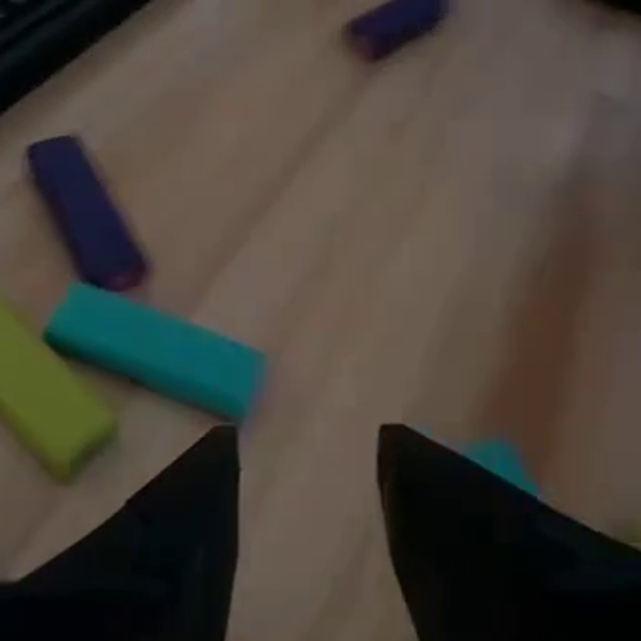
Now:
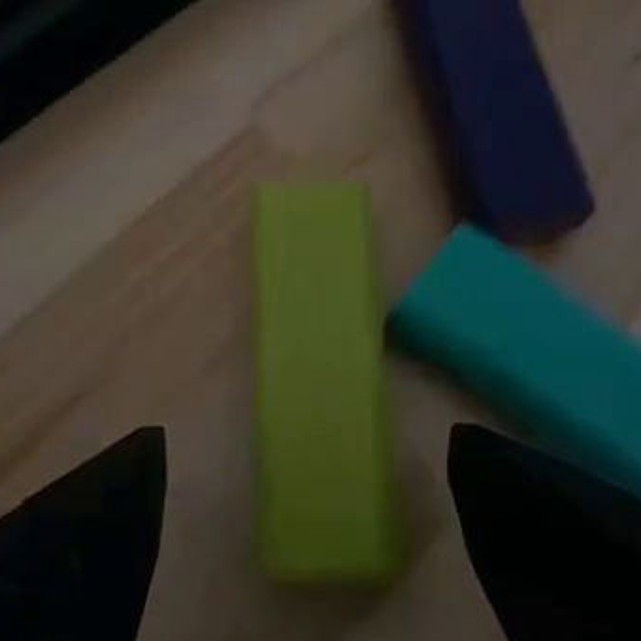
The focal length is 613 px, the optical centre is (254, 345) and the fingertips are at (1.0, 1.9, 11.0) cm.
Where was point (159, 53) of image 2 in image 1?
out of view
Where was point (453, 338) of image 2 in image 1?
[83, 341]
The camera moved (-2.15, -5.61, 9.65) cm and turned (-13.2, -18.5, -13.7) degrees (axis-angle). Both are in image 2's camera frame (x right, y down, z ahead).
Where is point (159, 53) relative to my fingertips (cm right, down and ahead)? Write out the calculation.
In image 1: out of view, so can't triangulate
Estimated depth ≈ 15.6 cm
Right of the camera = (x - centre x) * depth / focal length = (159 - 254) * 15.6 / 613 = -2.4 cm
Down from the camera = (y - centre y) * depth / focal length = (53 - 345) * 15.6 / 613 = -7.4 cm
Offset = (right, down, depth) - fingertips = (-2.4, -7.4, 15.6) - (1.0, 1.9, 11.0) = (-3.4, -9.3, 4.6) cm
Between the fingers? no
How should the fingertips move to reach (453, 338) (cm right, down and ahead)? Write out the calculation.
In image 1: (83, 341)
Lens distortion: small
With the camera's turn undone = (83, 341) rotated by (13.2, 18.5, 13.7) degrees = (305, 183)
Shift in y = 183 - 338 = -155 px
Pixels from centre = 183 - 345 = -162 px
Depth = (focal length * move down - pixels from centre * move ahead) / shift = (613 * (-5.61) - (-162) * 9.65) / (-155) = (-3438.93 - (-1563.3)) / (-155) = -1875.63 / (-155) = 12.1 cm
Right of the camera = (x - centre x) * depth / focal length = (453 - 254) * 12.1 / 613 = 3.9 cm
Down from the camera = (y - centre y) * depth / focal length = (338 - 345) * 12.1 / 613 = -0.1 cm
Offset = (right, down, depth) - fingertips = (3.9, -0.1, 12.1) - (1.0, 1.9, 11.0) = (2.9, -2.0, 1.1) cm
Between the fingers? no
